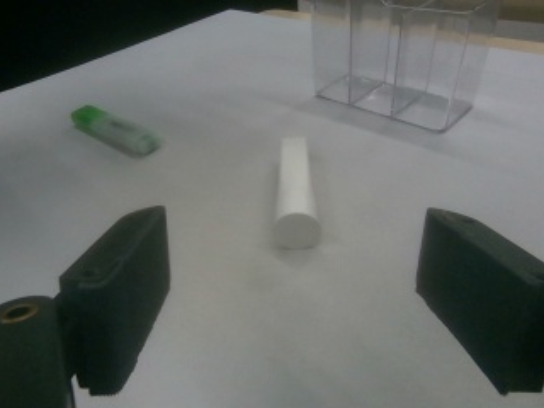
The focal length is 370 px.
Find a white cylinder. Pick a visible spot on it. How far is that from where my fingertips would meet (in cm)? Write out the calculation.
Where the fingertips would meet: pixel (288, 225), depth ≈ 11.2 cm
White cylinder: pixel (296, 228), depth ≈ 20.2 cm
Ahead = object depth - fingertip depth = 20.2 - 11.2 = 9.0 cm
Right of the fingertips ≈ 1.1 cm
Down from the fingertips ≈ 0.7 cm
Straight-line distance = √(ahead² + right² + down²) = √(9.0² + 1.1² + 0.7²) = 9.1 cm
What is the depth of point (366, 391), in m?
0.149
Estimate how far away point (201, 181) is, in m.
0.272
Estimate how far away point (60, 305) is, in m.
0.063
